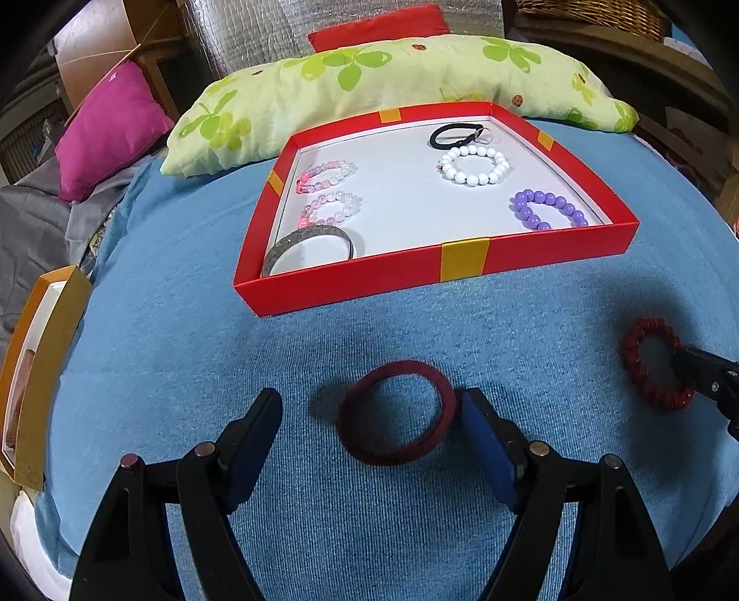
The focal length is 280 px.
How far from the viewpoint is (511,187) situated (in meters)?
0.190

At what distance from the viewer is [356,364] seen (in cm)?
13.9

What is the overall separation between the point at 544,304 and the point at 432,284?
6.5 centimetres

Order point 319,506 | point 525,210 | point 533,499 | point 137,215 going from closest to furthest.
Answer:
1. point 533,499
2. point 319,506
3. point 525,210
4. point 137,215

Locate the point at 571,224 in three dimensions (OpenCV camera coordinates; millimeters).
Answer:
(144, -66, 157)

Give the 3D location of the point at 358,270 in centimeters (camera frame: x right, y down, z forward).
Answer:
(-0.5, -2.3, 14.0)

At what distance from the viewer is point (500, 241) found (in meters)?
0.128

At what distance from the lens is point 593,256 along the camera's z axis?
0.140 metres

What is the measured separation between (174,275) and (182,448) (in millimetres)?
172

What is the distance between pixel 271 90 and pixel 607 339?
17.01 inches

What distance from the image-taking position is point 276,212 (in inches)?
8.71

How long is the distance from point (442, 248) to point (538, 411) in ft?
0.292

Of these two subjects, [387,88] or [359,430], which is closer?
[359,430]

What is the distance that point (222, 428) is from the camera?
0.132 m

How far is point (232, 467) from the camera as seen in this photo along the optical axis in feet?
0.220

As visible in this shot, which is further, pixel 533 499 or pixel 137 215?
pixel 137 215

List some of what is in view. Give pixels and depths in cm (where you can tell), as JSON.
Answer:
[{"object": "orange box", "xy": [41, 361]}, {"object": "pink cushion", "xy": [106, 133]}, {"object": "maroon fabric ring", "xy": [396, 413]}, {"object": "red tray", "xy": [462, 268], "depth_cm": 14.5}, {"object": "green flowered pillow", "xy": [392, 78], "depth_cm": 26.0}, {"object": "red bead bracelet", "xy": [646, 364]}]

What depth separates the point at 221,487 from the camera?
0.205ft
